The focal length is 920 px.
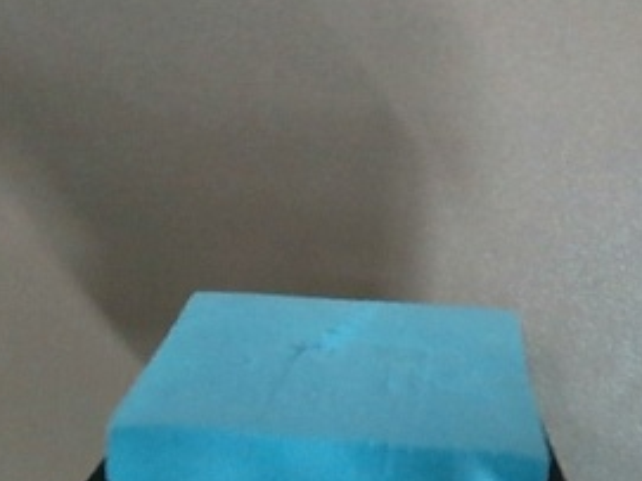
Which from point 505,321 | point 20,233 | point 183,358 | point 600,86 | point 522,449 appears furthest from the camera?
point 20,233

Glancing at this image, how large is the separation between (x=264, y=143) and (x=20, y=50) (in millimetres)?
59

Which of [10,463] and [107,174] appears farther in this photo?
[10,463]

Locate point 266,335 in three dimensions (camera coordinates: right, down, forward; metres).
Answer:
(-0.009, 0.015, 0.158)

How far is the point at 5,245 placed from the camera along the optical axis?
226 mm

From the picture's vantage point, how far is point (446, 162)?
212 mm

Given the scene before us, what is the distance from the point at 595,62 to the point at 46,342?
0.483 feet

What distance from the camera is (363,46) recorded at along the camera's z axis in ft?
0.67

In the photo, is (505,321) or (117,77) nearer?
(505,321)

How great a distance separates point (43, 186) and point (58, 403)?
0.06 m

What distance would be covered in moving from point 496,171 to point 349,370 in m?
0.08

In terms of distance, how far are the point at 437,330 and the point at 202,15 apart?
9.2 cm

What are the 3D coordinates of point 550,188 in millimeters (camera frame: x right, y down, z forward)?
(54, -12, 213)

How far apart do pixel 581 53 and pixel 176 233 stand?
0.10 meters

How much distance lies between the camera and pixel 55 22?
0.685 feet

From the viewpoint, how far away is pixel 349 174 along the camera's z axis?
215 mm

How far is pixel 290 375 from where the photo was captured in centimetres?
14.2

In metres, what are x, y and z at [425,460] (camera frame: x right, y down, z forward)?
(0.014, 0.028, 0.123)

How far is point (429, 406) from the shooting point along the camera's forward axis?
0.13m

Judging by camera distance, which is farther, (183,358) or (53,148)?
(53,148)

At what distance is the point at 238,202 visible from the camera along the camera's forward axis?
0.22 metres

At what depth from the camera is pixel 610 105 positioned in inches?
8.10

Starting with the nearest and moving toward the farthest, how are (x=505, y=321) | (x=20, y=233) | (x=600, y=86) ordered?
1. (x=505, y=321)
2. (x=600, y=86)
3. (x=20, y=233)
